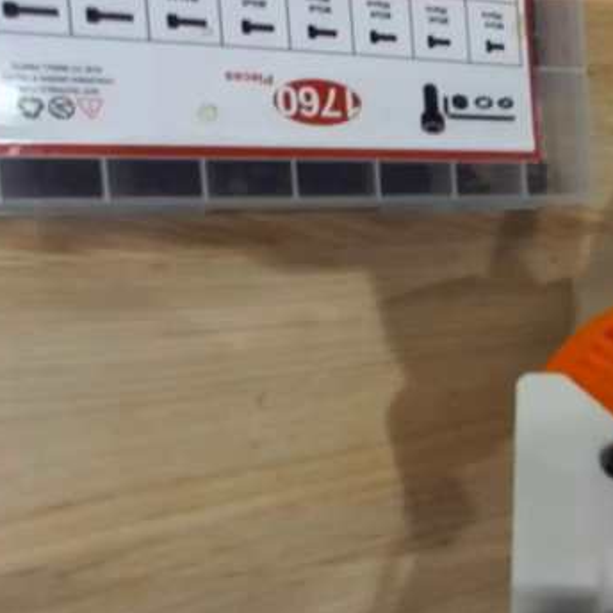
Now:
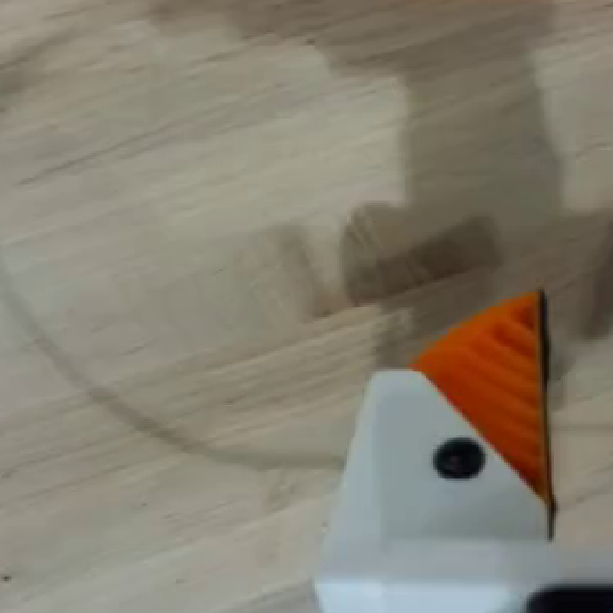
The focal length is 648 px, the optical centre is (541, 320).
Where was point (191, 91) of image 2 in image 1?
[285, 600]
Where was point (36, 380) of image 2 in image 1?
out of view
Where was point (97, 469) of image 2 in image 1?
out of view
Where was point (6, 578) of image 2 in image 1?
out of view
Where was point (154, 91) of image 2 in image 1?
[239, 600]
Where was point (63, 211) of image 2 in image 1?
out of view
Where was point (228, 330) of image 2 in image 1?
out of view
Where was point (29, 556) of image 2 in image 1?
out of view
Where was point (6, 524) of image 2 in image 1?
out of view
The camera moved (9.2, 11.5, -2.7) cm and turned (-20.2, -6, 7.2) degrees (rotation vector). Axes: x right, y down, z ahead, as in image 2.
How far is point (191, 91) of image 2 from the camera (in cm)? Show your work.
Match in image 1: (285, 600)
Lens distortion: small
With the camera's turn undone = (285, 600) rotated by (20.2, 6, -7.2) degrees = (398, 374)
Shift in y = 374 - 91 = 283 px
Pixels from centre = 374 - 320 = 54 px
Depth = (focal length * move down - pixels from centre * move ahead) / shift = (648 * 11.5 - 54 * (-2.7)) / 283 = (7452 - (-145.8)) / 283 = 7597.8 / 283 = 26.8 cm
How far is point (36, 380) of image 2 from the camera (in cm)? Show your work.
Match in image 1: out of view, so can't triangulate
Estimated depth ≈ 28.5 cm
